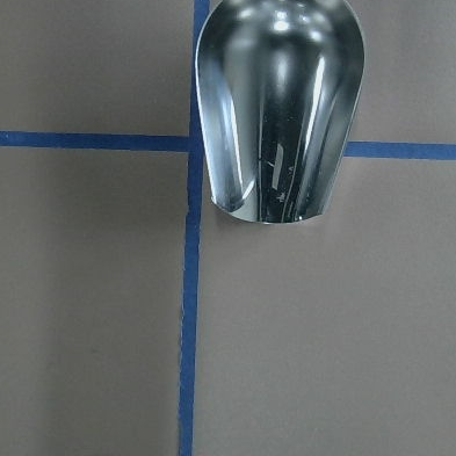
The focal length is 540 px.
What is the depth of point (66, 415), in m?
0.36
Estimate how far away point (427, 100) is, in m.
0.34
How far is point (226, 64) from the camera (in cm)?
31.4
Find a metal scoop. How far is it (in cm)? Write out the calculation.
Pixel: (281, 107)
Edge pixels: (194, 61), (363, 61)
Size in pixels = 363 - 194 = 169 px
Real size ≈ 9.6 cm
Depth = focal length * real size / size in pixels = 540 * 9.6 / 169 = 30.7 cm
